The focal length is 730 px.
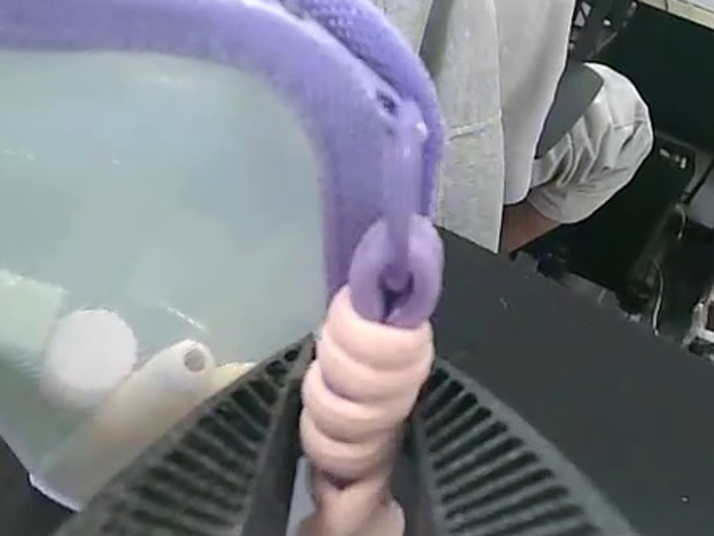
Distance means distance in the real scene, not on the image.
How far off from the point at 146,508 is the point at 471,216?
46.3cm

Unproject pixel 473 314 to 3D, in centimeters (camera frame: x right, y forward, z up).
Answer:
(5.9, 36.4, -2.3)

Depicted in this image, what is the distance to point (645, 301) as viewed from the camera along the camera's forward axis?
169.7cm

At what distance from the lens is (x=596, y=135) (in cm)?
100.8

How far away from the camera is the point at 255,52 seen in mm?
103

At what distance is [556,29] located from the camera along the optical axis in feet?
1.977

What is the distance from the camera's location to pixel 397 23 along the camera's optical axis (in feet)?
1.526

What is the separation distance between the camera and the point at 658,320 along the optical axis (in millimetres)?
1640

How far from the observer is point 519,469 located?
0.316 ft

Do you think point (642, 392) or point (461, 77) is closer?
point (642, 392)

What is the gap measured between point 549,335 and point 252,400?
27.6 centimetres

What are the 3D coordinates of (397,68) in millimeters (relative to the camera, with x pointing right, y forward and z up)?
(6, 107, 30)

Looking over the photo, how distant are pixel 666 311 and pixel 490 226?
4.252 feet

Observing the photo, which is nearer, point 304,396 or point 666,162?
point 304,396

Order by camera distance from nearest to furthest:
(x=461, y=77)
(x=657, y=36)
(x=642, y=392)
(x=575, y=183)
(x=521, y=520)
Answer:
(x=521, y=520) → (x=642, y=392) → (x=461, y=77) → (x=575, y=183) → (x=657, y=36)

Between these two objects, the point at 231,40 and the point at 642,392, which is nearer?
the point at 231,40

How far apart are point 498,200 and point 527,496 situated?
46.7cm

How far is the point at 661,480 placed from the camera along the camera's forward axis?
311 millimetres

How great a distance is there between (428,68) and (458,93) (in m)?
0.027

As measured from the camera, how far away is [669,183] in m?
1.627

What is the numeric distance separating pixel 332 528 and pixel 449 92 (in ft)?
1.348

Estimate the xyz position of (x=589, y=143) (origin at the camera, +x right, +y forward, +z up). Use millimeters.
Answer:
(331, 1009, 177)

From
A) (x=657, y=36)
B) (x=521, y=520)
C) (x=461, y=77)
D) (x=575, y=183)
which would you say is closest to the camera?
(x=521, y=520)
